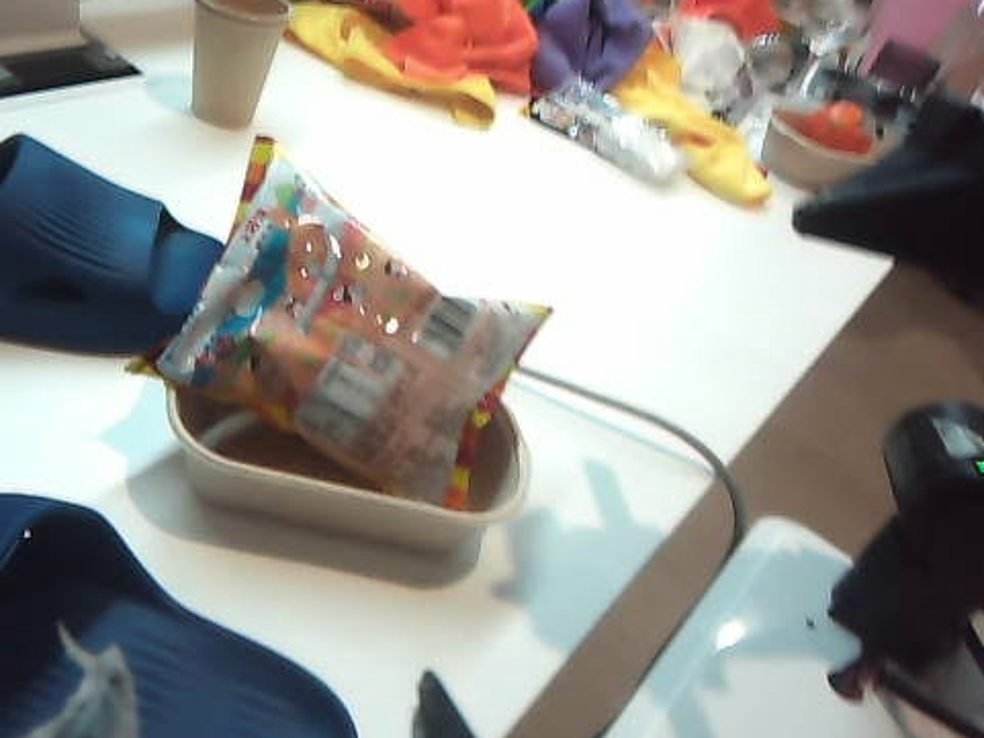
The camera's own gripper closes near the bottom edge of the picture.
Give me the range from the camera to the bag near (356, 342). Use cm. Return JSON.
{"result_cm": 44.8}

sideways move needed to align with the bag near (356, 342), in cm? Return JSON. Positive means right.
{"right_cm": 0.4}

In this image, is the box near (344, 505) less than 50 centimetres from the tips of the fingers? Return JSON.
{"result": true}

